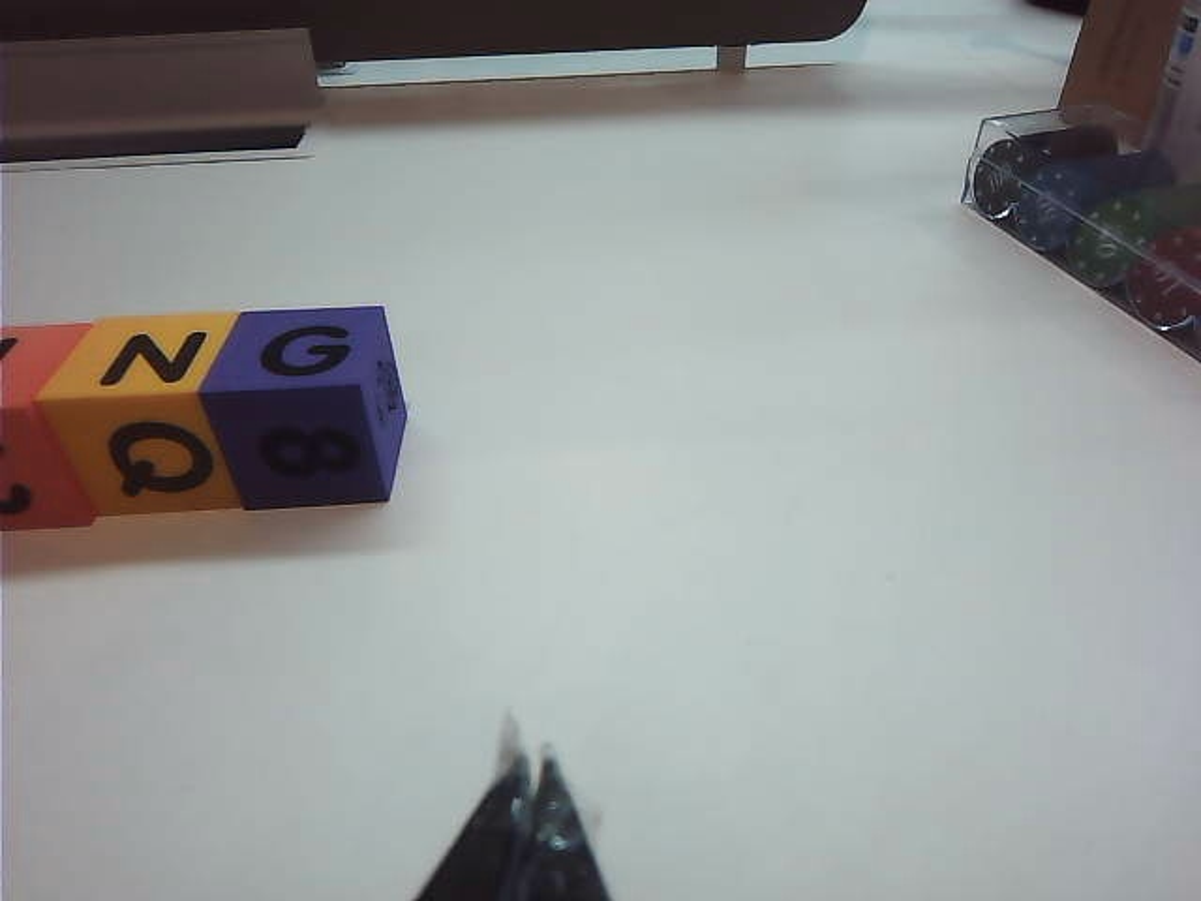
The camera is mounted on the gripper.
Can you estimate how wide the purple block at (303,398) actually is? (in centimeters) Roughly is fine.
Roughly 7 cm
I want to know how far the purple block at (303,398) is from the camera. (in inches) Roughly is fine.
Roughly 11 in
